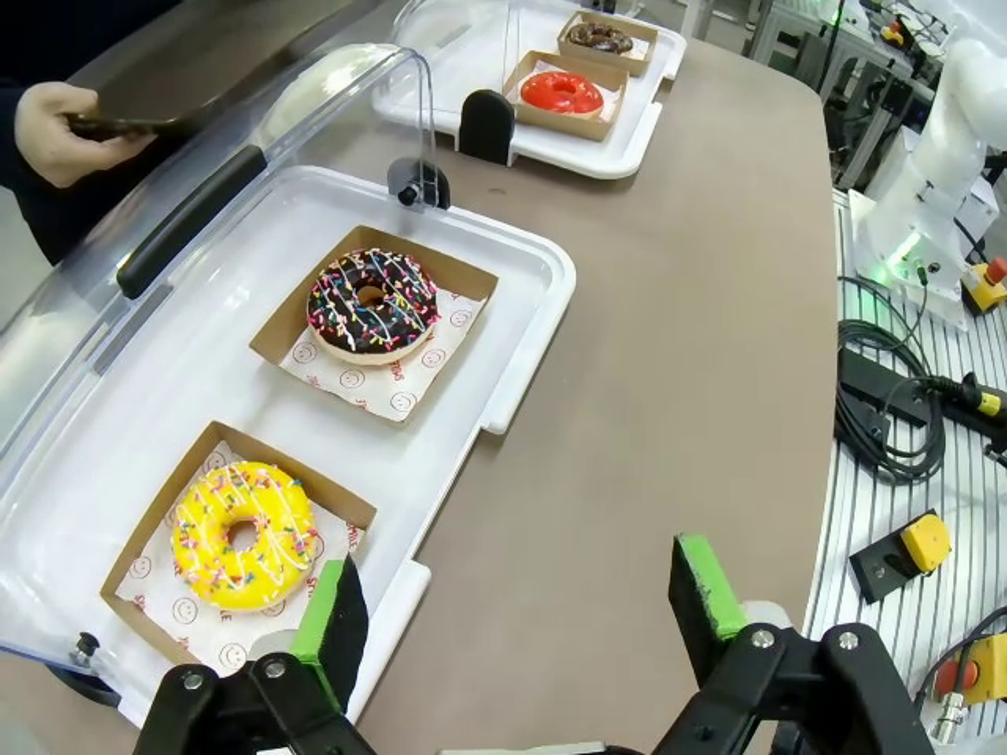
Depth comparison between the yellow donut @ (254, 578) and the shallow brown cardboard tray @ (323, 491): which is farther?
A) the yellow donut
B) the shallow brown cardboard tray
B) the shallow brown cardboard tray
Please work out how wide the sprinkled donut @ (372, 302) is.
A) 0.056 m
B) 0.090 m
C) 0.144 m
B) 0.090 m
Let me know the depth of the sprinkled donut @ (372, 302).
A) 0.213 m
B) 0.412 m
B) 0.412 m
